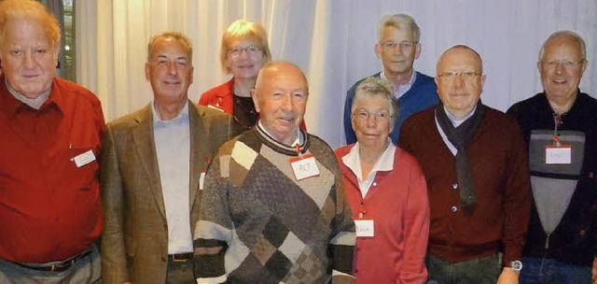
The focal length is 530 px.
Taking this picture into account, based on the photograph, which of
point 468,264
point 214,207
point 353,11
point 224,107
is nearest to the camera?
point 214,207

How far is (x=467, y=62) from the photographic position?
2449mm

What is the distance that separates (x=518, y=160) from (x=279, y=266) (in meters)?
1.21

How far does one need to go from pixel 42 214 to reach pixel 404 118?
6.10 feet

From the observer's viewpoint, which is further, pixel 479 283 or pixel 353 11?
pixel 353 11

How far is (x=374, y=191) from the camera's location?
233 cm

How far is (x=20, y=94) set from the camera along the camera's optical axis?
2230 millimetres

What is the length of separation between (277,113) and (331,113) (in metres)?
1.90

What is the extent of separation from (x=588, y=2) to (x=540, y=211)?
172cm

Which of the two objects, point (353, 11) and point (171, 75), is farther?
point (353, 11)

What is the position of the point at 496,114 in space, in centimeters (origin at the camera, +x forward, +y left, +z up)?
(248, -92, 13)

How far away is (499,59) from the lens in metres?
3.67

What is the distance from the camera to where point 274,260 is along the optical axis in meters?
1.98

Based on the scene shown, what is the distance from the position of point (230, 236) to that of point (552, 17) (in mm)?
2777

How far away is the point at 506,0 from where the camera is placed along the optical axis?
3.62 m

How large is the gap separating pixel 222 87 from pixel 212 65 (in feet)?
3.96

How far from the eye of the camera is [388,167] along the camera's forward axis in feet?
7.66

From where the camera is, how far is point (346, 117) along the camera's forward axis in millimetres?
3242

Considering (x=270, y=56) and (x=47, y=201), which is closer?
(x=47, y=201)

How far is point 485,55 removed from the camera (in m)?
3.68

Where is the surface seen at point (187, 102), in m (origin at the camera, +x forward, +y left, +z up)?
(2.51, 0.52, 0.19)

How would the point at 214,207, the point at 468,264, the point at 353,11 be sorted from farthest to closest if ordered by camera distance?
the point at 353,11
the point at 468,264
the point at 214,207

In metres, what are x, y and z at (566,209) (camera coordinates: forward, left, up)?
(2.53, -1.27, -0.32)
